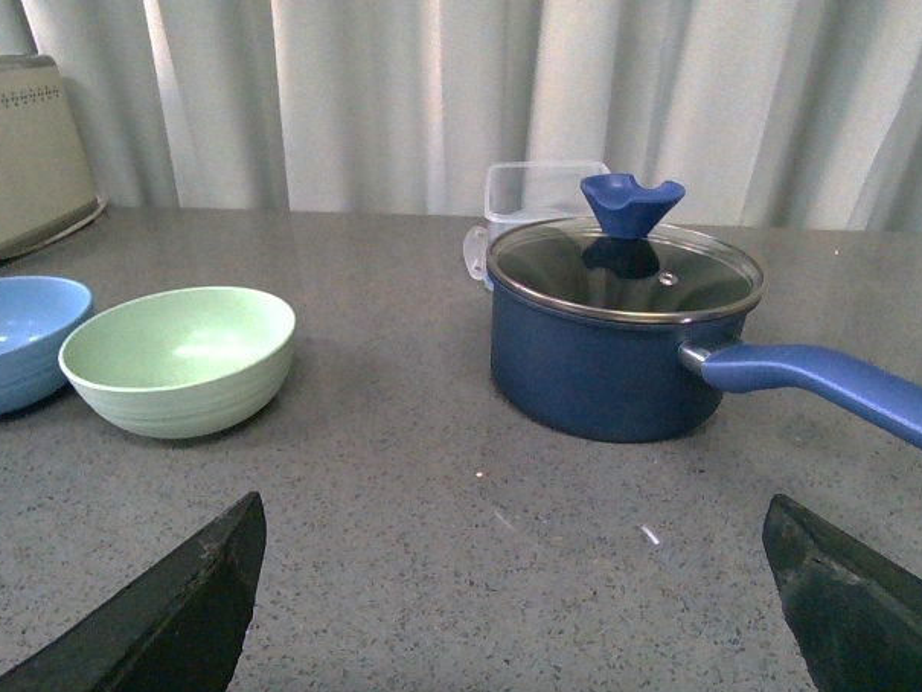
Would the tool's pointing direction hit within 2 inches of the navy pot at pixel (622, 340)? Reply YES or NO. NO.
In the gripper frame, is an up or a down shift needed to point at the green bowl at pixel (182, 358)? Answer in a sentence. The gripper should go down.
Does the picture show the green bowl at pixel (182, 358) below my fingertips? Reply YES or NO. NO.
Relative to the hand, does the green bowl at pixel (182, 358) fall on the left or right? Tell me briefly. Left, no doubt.
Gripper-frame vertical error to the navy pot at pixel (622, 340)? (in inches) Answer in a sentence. Move 3.1 inches down.
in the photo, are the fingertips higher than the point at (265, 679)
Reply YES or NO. YES.
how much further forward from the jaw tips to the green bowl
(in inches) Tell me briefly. Something like 11.7 inches.
